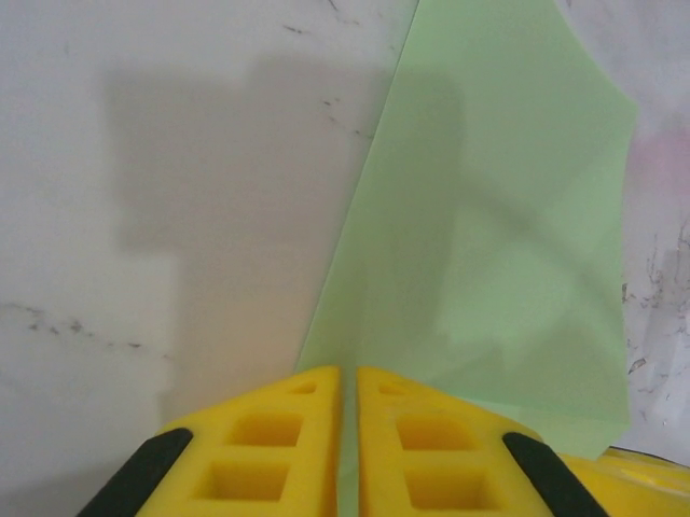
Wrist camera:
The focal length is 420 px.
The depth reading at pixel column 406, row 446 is 2.8 in.
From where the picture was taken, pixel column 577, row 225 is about 5.2 in away.
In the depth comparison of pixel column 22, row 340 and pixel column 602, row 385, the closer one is pixel column 22, row 340.
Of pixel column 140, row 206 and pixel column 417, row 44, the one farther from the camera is pixel column 417, row 44.
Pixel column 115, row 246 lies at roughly 2.6 in from the camera.
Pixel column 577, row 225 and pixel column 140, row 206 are 4.9 in apart.
